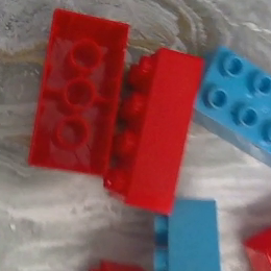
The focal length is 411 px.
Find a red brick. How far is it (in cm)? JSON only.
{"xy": [77, 91], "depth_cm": 16.9}
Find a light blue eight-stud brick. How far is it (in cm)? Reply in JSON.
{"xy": [262, 110], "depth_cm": 18.2}
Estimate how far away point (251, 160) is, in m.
0.20
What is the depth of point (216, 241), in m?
0.16
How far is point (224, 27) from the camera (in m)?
0.20
